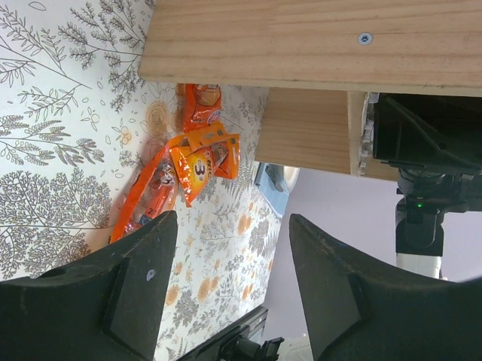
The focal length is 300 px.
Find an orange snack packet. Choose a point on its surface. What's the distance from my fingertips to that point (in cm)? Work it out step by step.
Where the fingertips would meet: pixel (232, 219), depth ≈ 14.9 cm
Orange snack packet: pixel (203, 97), depth ≈ 36.9 cm
Forward = object depth - fingertip depth = 36.9 - 14.9 = 22.0 cm
Right of the fingertips ≈ -3.8 cm
Down from the fingertips ≈ -12.5 cm
Straight-line distance = √(forward² + right² + down²) = √(22.0² + (-3.8)² + (-12.5)²) = 25.6 cm
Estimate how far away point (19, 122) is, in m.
0.204
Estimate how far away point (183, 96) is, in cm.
37.2
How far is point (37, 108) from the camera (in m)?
0.213
